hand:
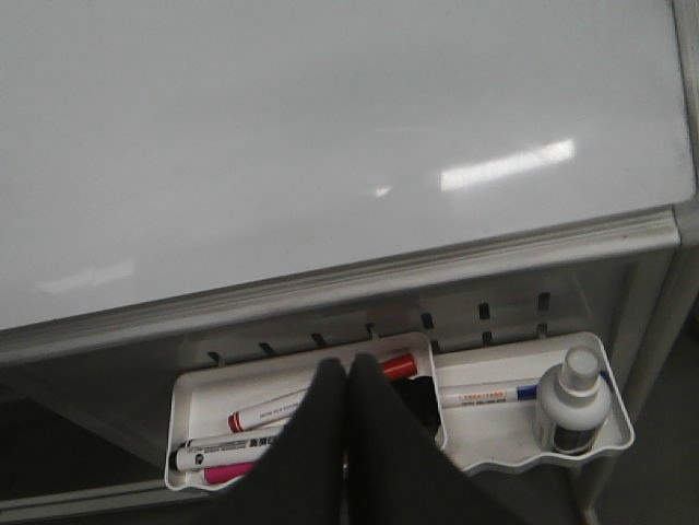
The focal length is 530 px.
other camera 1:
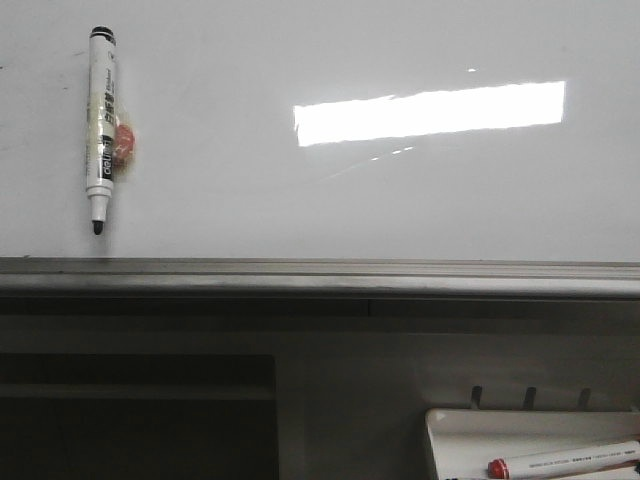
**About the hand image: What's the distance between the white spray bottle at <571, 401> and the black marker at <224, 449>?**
~0.234 m

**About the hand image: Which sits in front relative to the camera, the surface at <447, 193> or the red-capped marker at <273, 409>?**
the surface at <447, 193>

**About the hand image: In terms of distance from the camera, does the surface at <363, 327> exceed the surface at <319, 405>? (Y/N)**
Y

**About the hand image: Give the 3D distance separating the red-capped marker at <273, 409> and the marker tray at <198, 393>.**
~0.071 m

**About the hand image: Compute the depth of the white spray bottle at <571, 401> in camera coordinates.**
~0.298 m

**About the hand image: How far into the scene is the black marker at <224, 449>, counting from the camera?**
~0.380 m

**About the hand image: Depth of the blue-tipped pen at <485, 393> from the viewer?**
~0.392 m

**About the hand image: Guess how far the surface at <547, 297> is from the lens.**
~0.344 m

